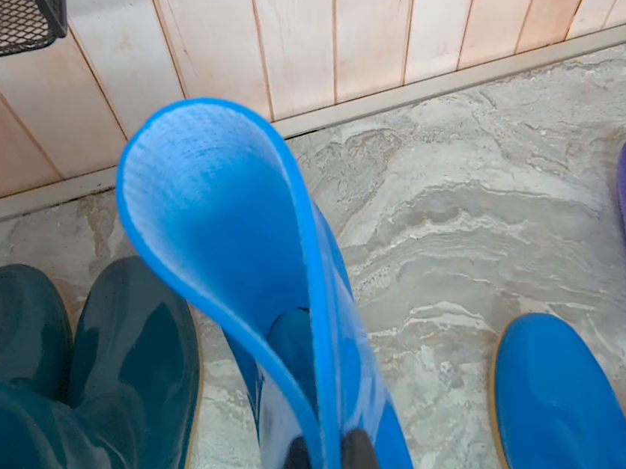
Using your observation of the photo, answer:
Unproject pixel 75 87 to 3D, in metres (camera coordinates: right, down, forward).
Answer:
(-0.190, -0.112, 0.400)

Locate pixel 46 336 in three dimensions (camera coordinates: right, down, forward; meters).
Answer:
(-0.189, 0.065, 0.377)

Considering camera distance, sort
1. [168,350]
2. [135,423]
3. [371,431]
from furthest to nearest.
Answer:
[168,350]
[135,423]
[371,431]

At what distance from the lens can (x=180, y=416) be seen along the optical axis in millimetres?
356

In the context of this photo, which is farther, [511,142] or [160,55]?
[511,142]

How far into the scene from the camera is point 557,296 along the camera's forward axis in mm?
409

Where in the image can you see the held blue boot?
(231, 208)

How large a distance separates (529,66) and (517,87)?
1.48 inches

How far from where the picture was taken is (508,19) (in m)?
0.488

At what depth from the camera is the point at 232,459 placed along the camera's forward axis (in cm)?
37.6

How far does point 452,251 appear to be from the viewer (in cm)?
42.6

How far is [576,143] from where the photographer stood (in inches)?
18.19

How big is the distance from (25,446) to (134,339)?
0.535ft

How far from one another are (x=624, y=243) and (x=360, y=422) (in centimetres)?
41.2

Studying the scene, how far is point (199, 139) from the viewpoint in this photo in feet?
0.394

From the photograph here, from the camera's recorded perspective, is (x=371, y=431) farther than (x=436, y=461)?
No

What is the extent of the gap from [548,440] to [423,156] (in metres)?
0.236

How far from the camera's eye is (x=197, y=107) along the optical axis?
11.7 centimetres
